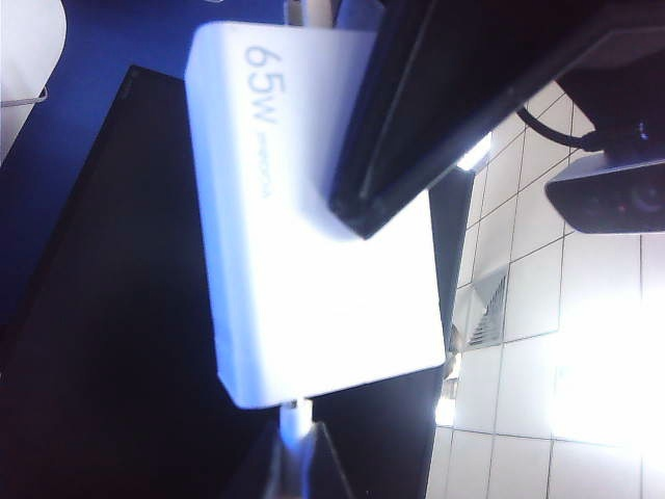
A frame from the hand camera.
Prompt: Farther one, the surface at (527, 479) or the surface at (304, 284)?
Response: It's the surface at (527, 479).

Prompt: At what distance from the camera does the surface at (63, 221) appear? No need to be exact.
Response: The camera is 423 mm from the surface at (63, 221).

Prompt: How much distance lies between the surface at (61, 428) and the surface at (304, 284), point to point? No need to be exact.
Response: Roughly 378 mm in a straight line.

Prompt: What depth would a depth sensor at the camera report for the surface at (33, 140)? No need to be exact.
Response: Roughly 567 mm from the viewpoint.

Prompt: How far is it from the surface at (527, 479) over to the surface at (224, 238)? No need to be exact.
Response: roughly 2679 mm

Prompt: Which one is deeper in the image, the surface at (328, 267) or the surface at (61, 428)?
Response: The surface at (61, 428), it's more distant.

Prompt: is the surface at (224, 238) closer than 40 mm to the camera
Write 1 for yes and 0 for no.
Response: 0

